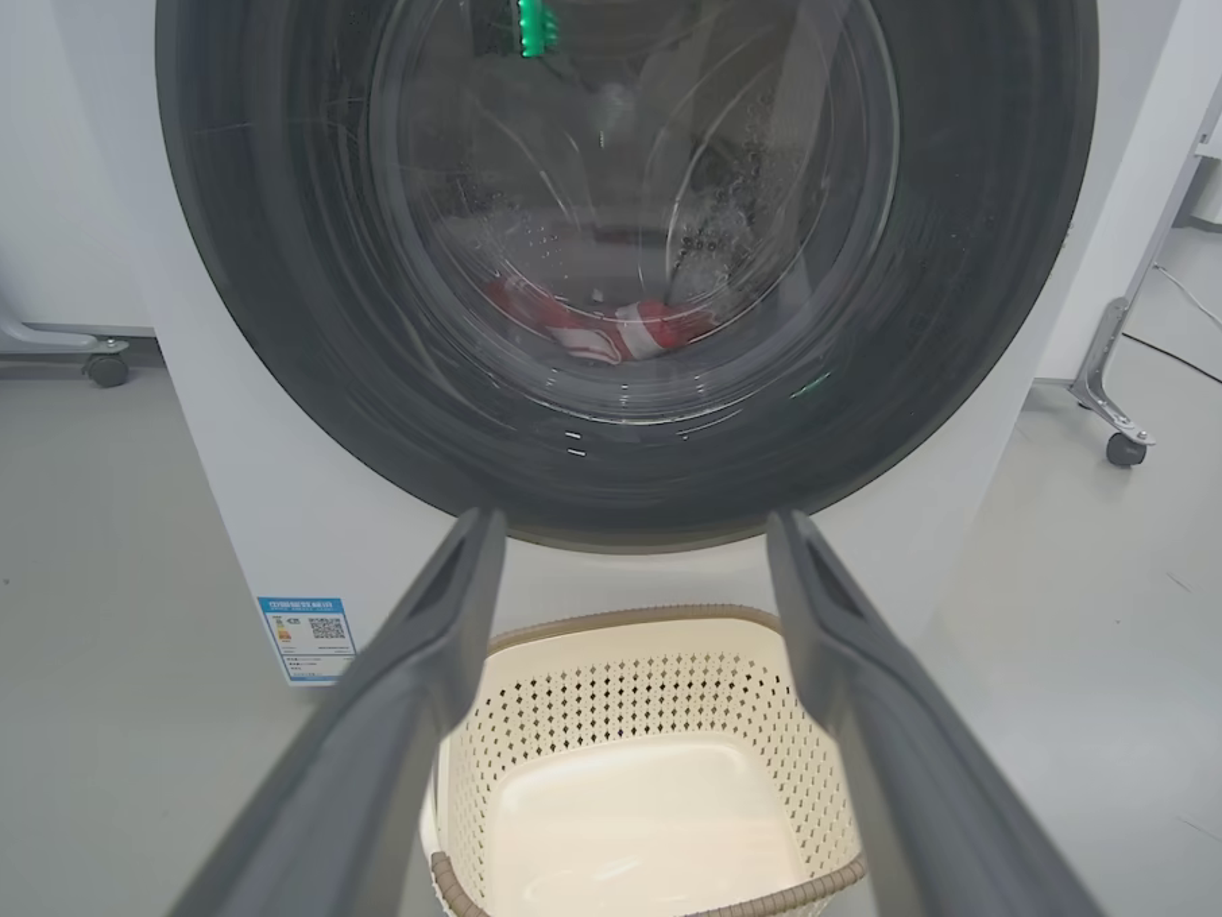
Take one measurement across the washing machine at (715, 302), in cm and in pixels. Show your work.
Real size ≈ 55.0 cm
Edge pixels: (149, 302), (1058, 302)
Size in pixels = 1058 − 149 = 909 px
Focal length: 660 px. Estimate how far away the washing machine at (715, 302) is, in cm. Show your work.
Depth = focal length × real size / size in pixels = 660 × 55.0 / 909 = 39.9 cm
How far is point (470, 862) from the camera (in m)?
0.415
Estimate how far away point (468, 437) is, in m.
0.399
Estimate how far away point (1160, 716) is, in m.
0.637
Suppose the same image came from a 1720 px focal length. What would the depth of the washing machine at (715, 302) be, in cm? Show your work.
Depth = focal length × real size / size in pixels = 1720 × 55.0 / 909 = 104.1 cm
